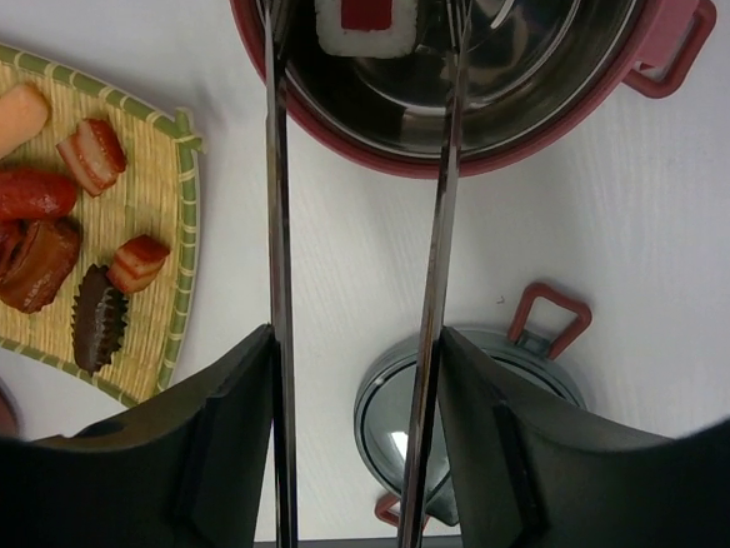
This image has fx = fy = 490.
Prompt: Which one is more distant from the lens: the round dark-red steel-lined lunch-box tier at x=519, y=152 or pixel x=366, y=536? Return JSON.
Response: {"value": "pixel x=366, y=536"}

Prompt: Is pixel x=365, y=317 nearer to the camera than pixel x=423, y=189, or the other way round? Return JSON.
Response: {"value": "pixel x=423, y=189"}

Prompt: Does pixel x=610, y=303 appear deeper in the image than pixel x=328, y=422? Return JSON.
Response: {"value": false}

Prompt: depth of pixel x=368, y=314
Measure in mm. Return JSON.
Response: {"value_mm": 291}

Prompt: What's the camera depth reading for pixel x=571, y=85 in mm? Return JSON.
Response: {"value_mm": 179}

